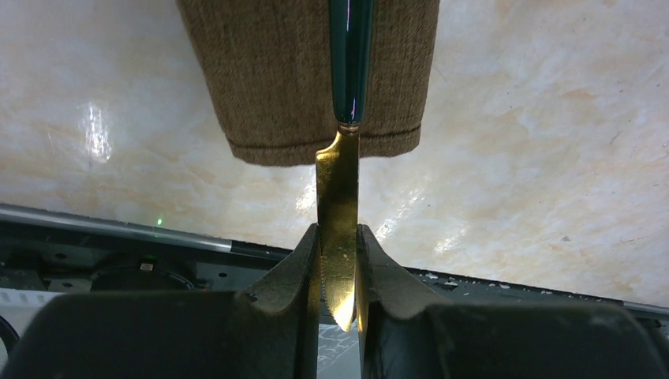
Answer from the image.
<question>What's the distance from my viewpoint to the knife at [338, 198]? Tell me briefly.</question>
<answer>Estimated at 12.7 cm.</answer>
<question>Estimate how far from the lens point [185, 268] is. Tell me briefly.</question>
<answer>Around 24.2 cm.</answer>
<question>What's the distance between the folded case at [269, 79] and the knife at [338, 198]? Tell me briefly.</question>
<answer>Looks like 4.9 cm.</answer>
